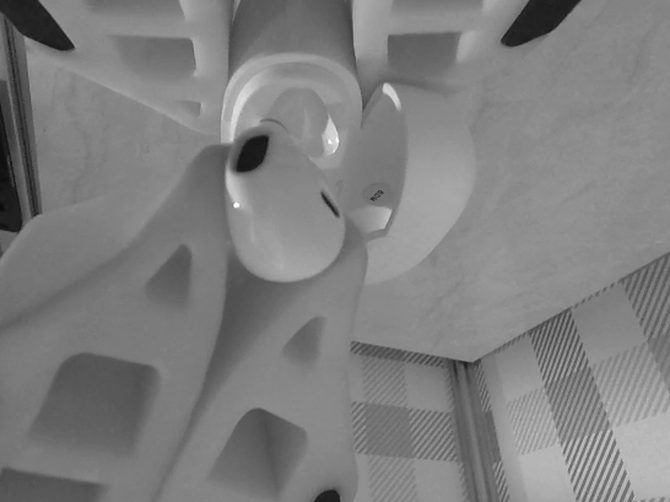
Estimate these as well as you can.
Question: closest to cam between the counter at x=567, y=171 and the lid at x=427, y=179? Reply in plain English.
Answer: Of the counter at x=567, y=171 and the lid at x=427, y=179, the one in front from the camera's view is the lid.

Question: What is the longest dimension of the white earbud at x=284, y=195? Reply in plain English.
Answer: The physical length of the white earbud at x=284, y=195 comes to roughly 18 mm.

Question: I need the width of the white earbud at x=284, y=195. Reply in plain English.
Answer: The breadth of the white earbud at x=284, y=195 is about 12 mm.

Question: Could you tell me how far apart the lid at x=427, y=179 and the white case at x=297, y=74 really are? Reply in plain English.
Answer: A string stretched from the lid at x=427, y=179 to the white case at x=297, y=74 would measure 22 mm.

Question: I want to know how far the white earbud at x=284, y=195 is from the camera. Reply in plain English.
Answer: From where the picture was taken, the white earbud at x=284, y=195 is about 50 mm away.

